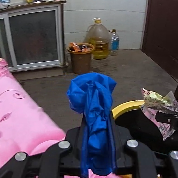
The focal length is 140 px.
Looking at the crumpled blue plastic glove at column 94, row 110 and the spot at pixel column 79, row 55, the one further back is the spot at pixel column 79, row 55.
Seen from the camera, the spot at pixel column 0, row 129 lies at a depth of one foot.
Relative to the camera, the spot at pixel column 85, row 29 sits at a depth of six feet.
